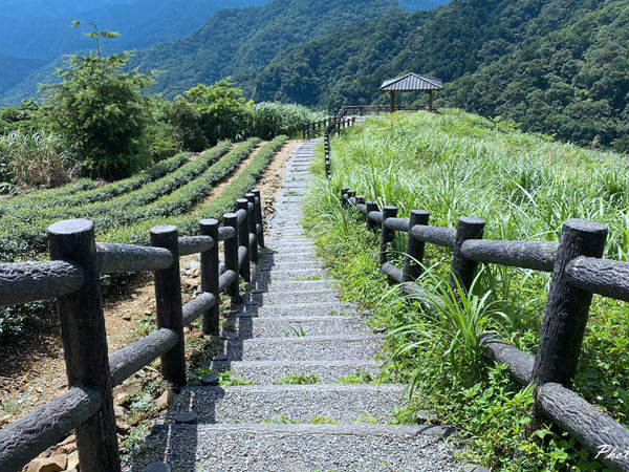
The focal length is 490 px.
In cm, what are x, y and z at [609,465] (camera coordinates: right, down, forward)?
(99, 76, 163)

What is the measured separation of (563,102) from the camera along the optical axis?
41625 millimetres

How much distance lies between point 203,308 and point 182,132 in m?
20.7

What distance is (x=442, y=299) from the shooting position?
2.88 metres

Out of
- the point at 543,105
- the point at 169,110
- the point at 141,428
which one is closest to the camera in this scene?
the point at 141,428

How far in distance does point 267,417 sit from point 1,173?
14631 mm

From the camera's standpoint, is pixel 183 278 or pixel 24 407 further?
pixel 183 278

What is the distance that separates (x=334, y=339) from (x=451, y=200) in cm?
207

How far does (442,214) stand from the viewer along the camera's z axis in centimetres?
490

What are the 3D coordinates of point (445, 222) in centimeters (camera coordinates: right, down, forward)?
(125, -13, 469)

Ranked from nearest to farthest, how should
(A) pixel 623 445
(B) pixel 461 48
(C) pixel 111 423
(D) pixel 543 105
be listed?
(A) pixel 623 445 → (C) pixel 111 423 → (D) pixel 543 105 → (B) pixel 461 48

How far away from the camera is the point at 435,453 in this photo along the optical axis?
7.30ft

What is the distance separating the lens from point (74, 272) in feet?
5.70

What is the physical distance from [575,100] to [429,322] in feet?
147

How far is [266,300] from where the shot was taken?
17.4 ft

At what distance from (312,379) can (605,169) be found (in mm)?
6293

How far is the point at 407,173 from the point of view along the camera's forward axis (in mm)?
7523

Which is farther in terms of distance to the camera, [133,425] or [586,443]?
[133,425]

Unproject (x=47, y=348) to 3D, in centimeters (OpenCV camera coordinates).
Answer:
(-228, 97, 419)

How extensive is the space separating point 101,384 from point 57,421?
0.91ft

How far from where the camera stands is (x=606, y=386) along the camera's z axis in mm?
2156

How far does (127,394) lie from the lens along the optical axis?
279 cm

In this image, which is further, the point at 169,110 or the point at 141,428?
the point at 169,110
